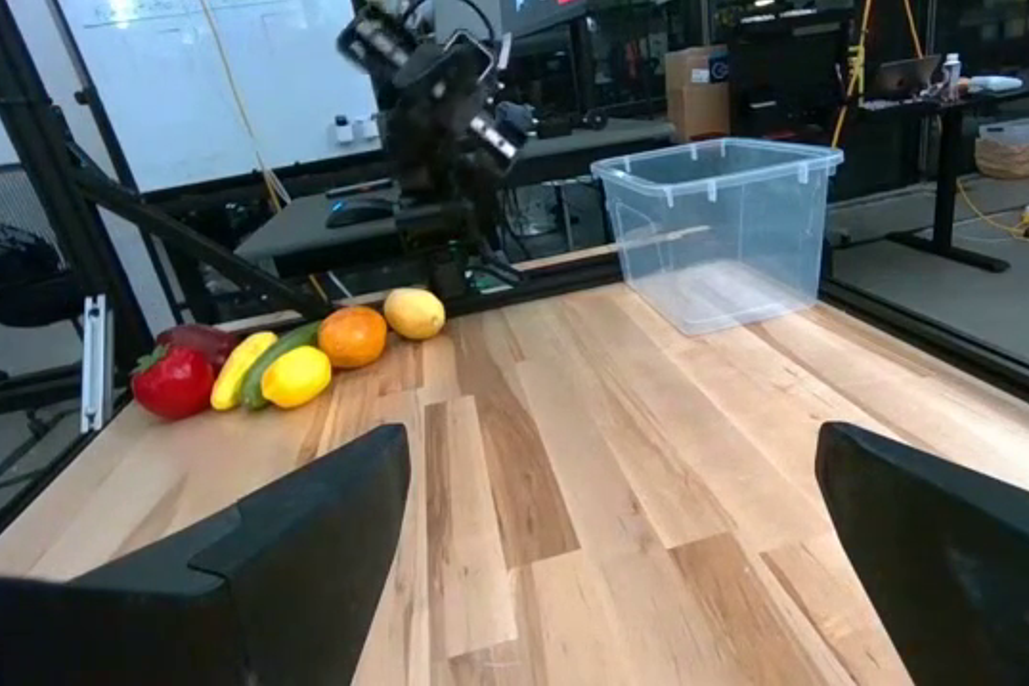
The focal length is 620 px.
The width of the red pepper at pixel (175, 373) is 2.7 in.
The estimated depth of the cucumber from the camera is 25.4 in.
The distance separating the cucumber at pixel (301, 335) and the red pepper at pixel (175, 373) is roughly 4.7 in.
